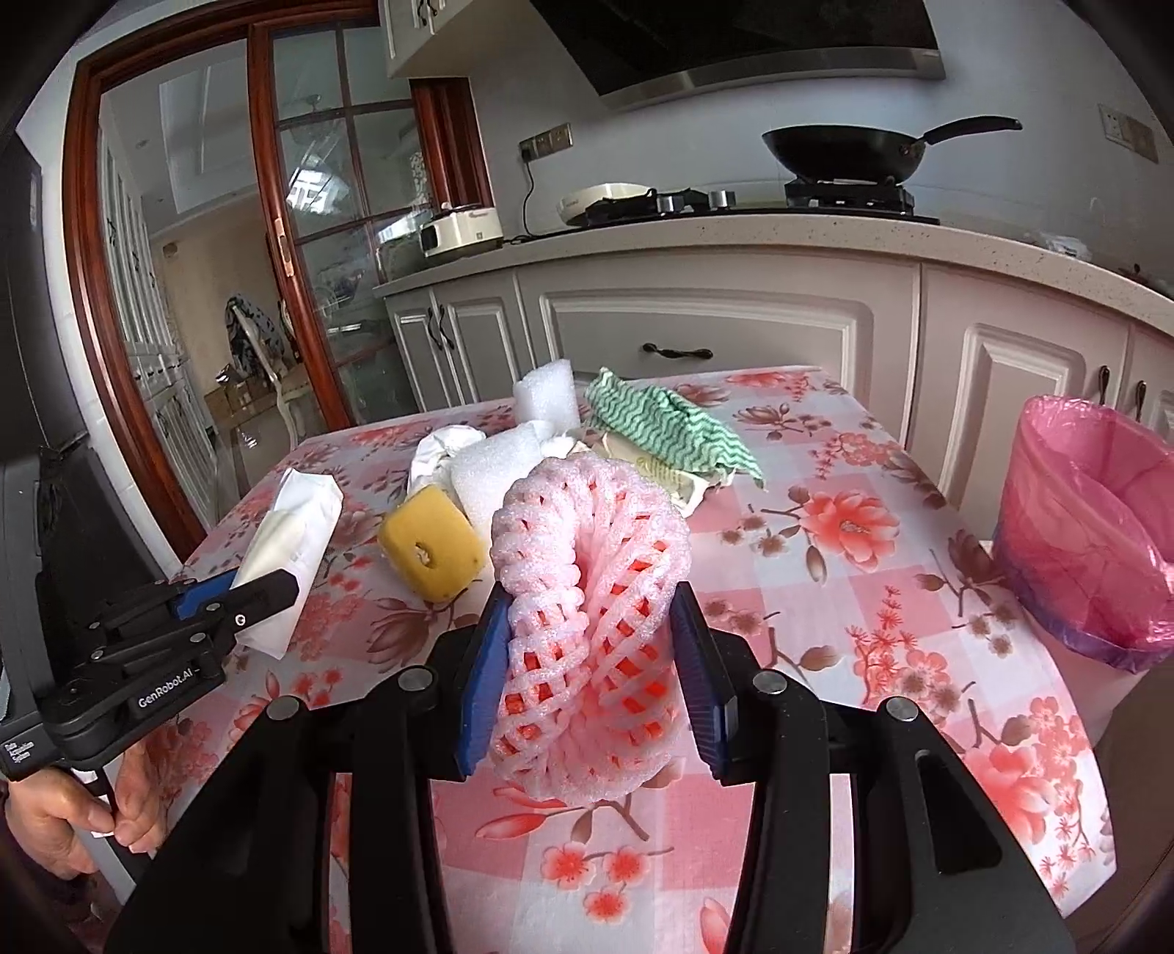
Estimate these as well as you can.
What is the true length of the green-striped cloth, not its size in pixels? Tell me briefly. The estimated length of the green-striped cloth is 141 mm.
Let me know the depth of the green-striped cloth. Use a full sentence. From the viewpoint of this photo, the green-striped cloth is 298 mm away.
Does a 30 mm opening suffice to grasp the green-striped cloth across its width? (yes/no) no
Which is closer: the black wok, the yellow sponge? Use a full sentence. Measured from the camera, the closer of the black wok and the yellow sponge is the yellow sponge.
